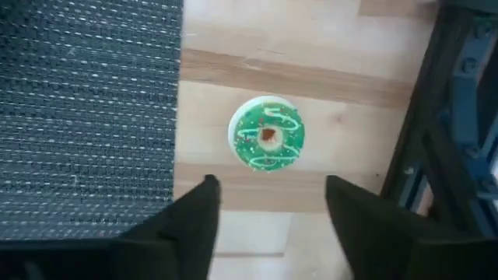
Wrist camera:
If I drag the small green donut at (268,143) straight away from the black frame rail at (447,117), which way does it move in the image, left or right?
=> left
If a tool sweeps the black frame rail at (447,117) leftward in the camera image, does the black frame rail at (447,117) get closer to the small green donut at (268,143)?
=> yes
